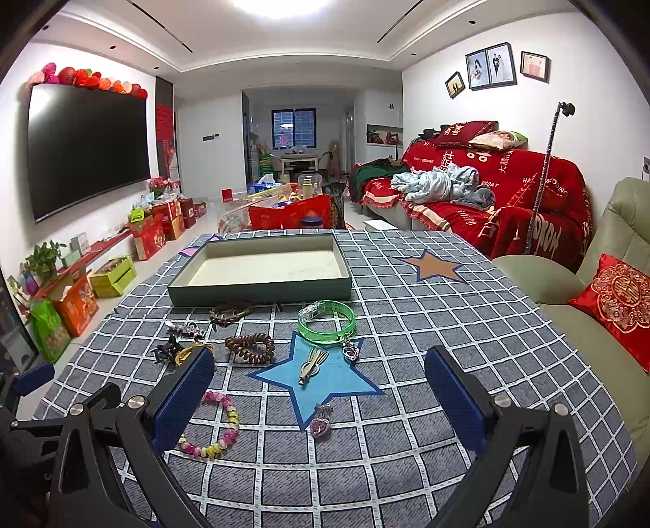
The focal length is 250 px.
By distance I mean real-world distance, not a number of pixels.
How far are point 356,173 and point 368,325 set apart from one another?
2.845m

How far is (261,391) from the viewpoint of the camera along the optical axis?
0.226 meters

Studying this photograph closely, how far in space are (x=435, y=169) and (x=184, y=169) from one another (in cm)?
451.0

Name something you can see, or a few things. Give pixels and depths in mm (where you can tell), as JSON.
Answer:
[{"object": "translucent green bangle", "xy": [326, 322]}, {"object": "coiled reddish-brown bead strand", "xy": [249, 345]}, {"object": "pink heart charm", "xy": [321, 422], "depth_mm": 189}, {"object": "pastel bead bracelet", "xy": [215, 429]}, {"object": "dark brown bead bracelet", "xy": [230, 312]}, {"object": "green tray", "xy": [260, 284], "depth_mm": 348}]

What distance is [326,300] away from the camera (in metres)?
0.343

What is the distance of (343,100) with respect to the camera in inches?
190.92

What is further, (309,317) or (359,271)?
(359,271)

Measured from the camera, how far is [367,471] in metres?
0.149

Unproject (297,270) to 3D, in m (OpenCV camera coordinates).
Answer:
(-0.038, -0.013, 0.451)

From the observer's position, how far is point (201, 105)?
11.841 ft

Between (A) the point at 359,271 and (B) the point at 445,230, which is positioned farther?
(B) the point at 445,230

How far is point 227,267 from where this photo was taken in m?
0.472

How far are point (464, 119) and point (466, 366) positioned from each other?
2.729 m

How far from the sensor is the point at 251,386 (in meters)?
0.231

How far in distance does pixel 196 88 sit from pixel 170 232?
3.434m

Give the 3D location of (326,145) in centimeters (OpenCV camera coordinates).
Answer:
(19.0, -324.3, 551.3)

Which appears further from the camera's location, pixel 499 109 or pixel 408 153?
pixel 408 153

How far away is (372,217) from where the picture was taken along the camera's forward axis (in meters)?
2.864
